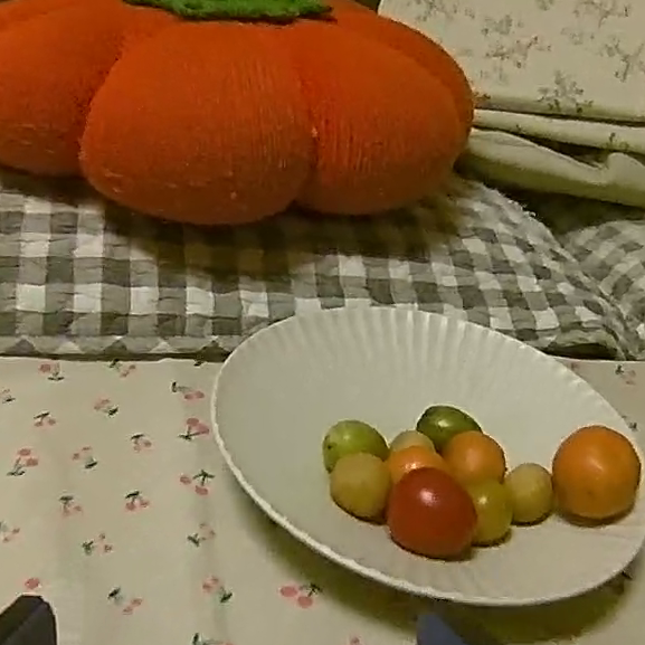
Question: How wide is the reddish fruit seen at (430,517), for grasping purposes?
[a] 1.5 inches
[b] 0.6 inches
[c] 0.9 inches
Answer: [a]

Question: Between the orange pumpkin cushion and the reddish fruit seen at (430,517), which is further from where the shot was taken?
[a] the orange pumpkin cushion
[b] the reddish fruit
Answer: [a]

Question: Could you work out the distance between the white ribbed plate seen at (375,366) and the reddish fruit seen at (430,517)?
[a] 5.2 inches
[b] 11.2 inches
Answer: [a]

